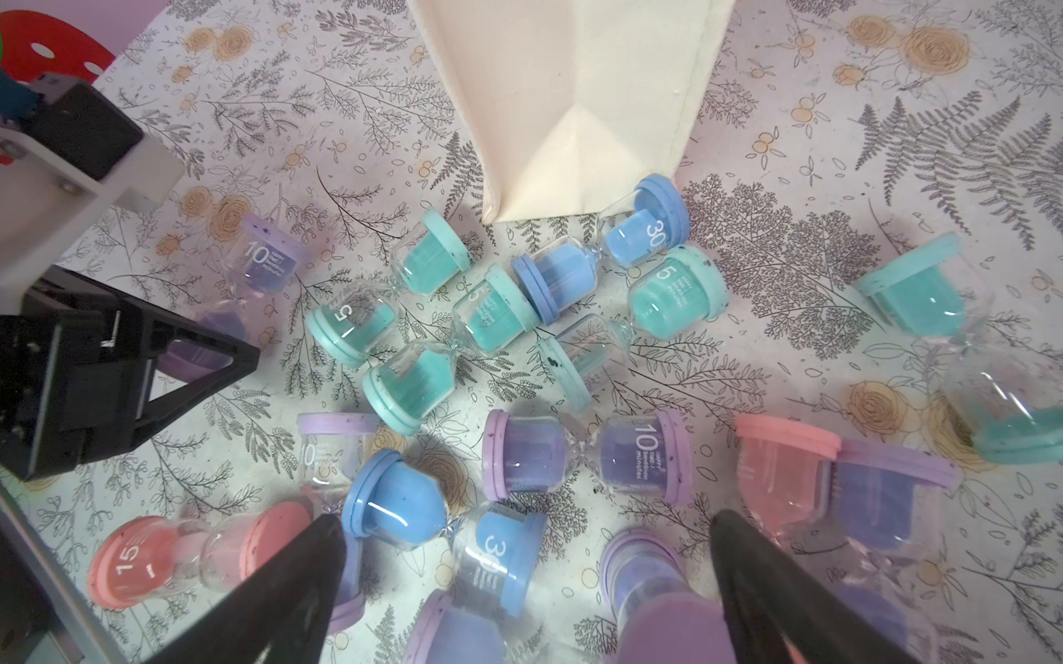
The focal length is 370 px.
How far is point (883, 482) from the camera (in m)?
0.167
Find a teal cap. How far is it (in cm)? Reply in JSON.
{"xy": [688, 254], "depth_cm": 20.1}
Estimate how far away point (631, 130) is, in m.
0.212
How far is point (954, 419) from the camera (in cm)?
19.8
